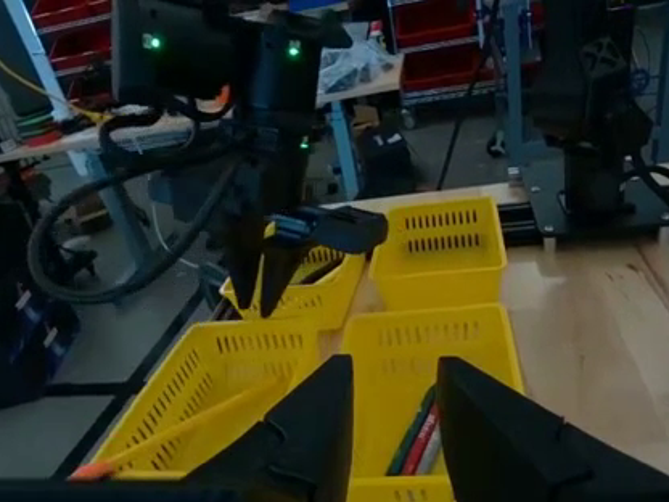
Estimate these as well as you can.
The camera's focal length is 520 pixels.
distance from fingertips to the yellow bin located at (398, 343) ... 0.278 m
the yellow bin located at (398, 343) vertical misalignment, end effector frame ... 0.111 m down
